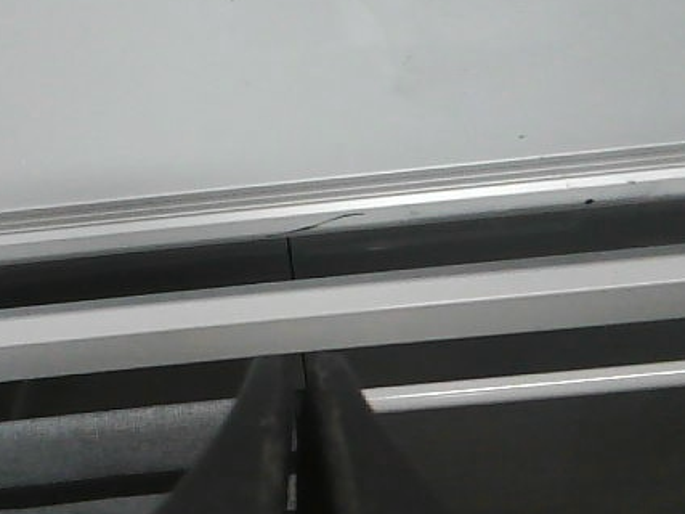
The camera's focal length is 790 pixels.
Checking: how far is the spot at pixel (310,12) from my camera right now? Somewhere near 21.5 centimeters.
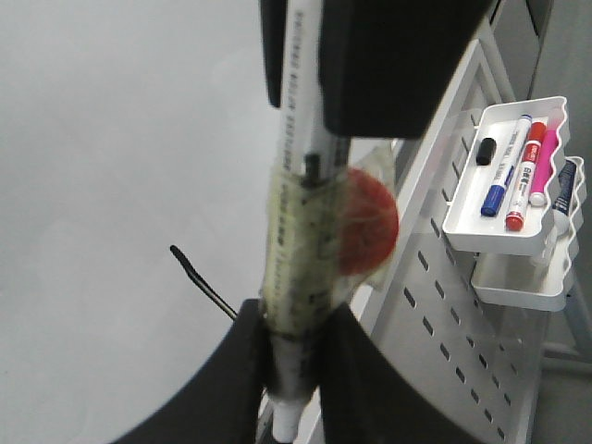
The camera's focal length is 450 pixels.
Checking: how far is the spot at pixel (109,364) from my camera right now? Somewhere near 19.1 centimeters.
